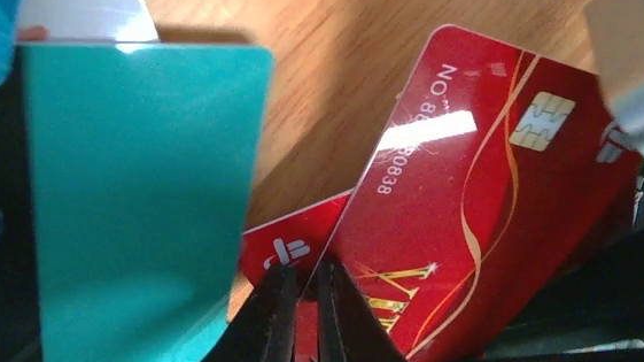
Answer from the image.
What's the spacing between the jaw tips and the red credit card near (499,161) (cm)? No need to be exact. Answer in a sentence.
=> It measures 5 cm.
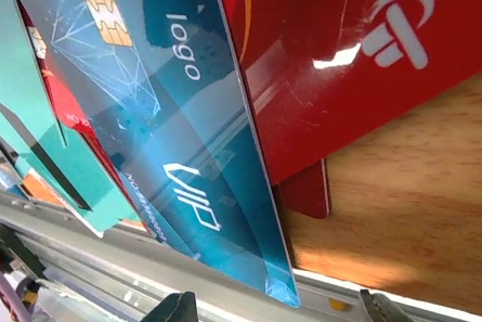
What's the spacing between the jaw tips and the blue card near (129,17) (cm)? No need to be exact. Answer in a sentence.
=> It measures 7 cm.
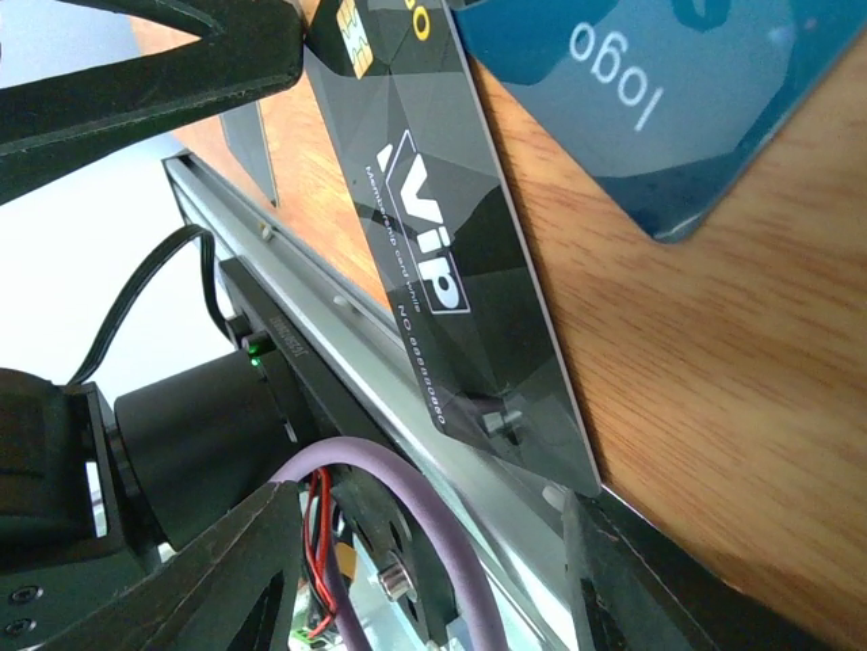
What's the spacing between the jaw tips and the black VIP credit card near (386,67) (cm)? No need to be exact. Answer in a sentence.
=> It measures 7 cm.
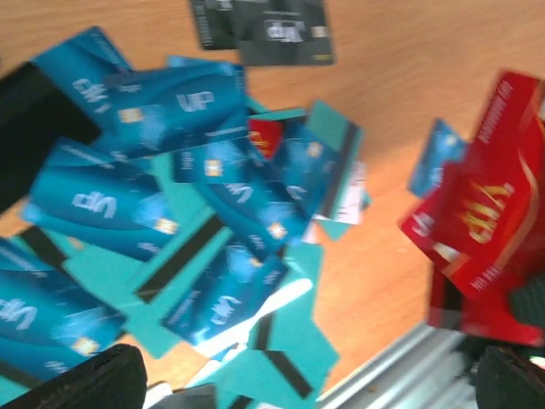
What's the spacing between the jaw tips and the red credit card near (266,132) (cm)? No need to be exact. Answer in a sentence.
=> It measures 22 cm.
